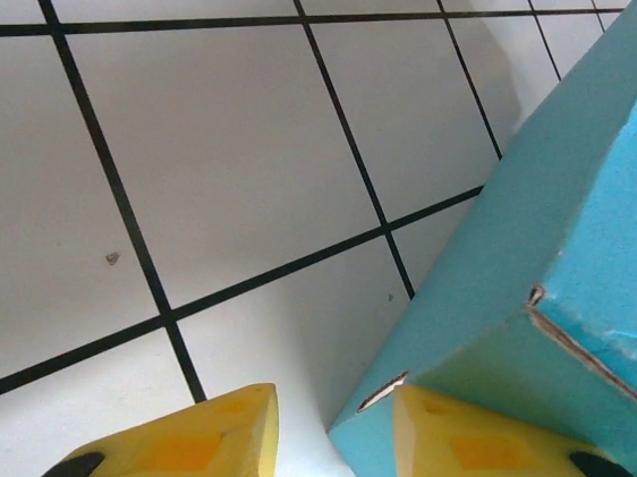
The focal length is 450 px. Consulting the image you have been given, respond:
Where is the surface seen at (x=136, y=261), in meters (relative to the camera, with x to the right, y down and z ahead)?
(-0.058, 0.007, 0.144)

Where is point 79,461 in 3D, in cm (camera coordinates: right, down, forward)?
(-3.3, 3.1, 6.2)

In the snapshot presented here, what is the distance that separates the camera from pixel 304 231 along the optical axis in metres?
0.177

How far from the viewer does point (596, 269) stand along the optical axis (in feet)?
0.218

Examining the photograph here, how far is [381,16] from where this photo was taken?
22.8 centimetres

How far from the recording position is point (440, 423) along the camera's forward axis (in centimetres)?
7.2

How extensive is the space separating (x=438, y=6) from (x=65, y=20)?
0.635 ft

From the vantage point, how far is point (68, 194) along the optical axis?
138 mm

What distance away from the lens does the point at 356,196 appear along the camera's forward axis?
0.194m

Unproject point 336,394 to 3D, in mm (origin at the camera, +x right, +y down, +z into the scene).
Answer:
(7, 59, 169)

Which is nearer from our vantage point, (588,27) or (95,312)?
(95,312)

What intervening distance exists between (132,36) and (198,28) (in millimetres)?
26

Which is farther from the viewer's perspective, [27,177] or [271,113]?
[271,113]

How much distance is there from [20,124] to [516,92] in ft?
0.857

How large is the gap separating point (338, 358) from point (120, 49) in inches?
5.36

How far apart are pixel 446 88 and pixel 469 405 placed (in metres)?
0.202

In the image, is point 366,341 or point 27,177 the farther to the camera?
point 366,341

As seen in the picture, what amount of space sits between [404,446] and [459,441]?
0.049ft

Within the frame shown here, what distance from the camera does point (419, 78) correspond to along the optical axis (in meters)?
0.232

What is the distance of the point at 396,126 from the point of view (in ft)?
0.708

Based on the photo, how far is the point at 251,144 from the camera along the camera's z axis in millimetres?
173

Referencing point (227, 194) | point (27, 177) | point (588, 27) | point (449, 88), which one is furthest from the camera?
point (588, 27)

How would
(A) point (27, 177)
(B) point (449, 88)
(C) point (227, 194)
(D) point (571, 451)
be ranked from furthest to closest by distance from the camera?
1. (B) point (449, 88)
2. (C) point (227, 194)
3. (A) point (27, 177)
4. (D) point (571, 451)
